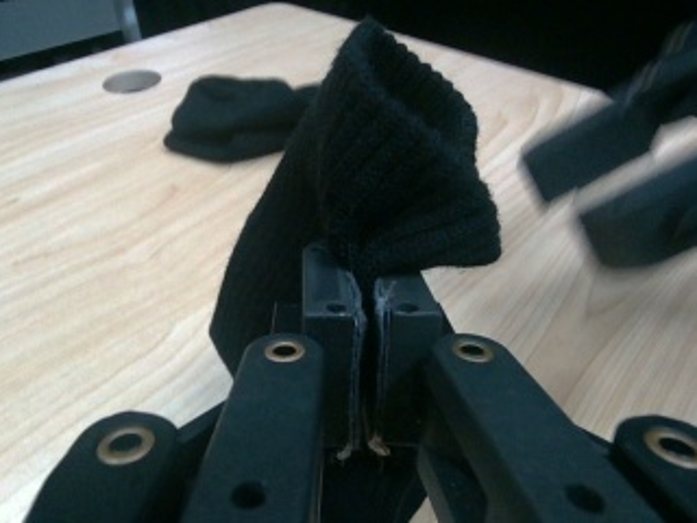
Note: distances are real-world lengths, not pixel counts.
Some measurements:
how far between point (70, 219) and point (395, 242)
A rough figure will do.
23 centimetres
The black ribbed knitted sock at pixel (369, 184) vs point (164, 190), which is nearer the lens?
the black ribbed knitted sock at pixel (369, 184)
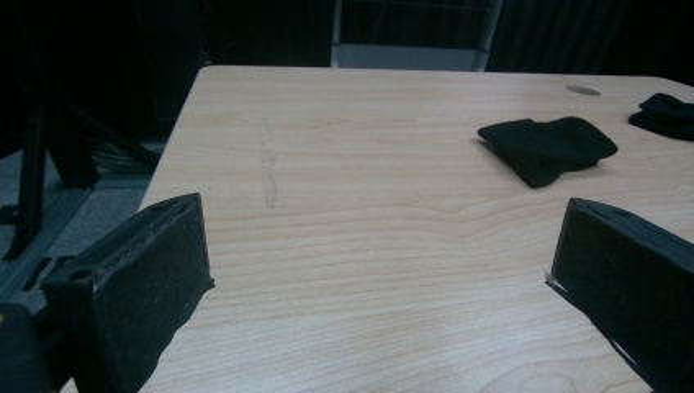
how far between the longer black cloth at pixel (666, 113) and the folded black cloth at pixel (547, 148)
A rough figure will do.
22 centimetres
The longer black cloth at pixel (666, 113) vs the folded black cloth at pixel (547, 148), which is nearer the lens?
the folded black cloth
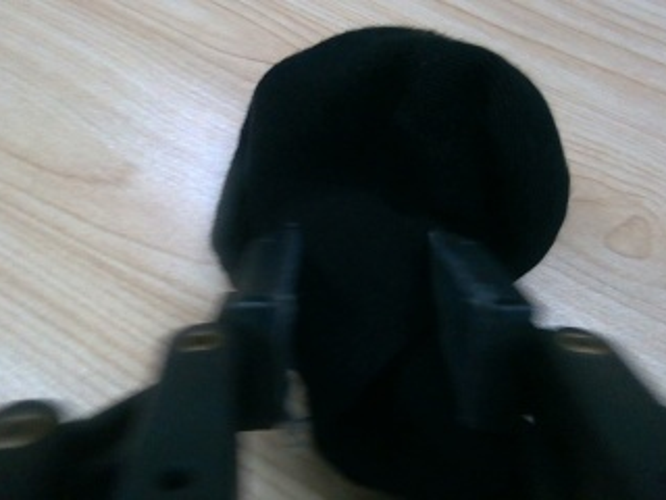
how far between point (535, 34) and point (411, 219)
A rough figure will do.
10 centimetres
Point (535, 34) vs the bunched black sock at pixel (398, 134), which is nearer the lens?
the bunched black sock at pixel (398, 134)
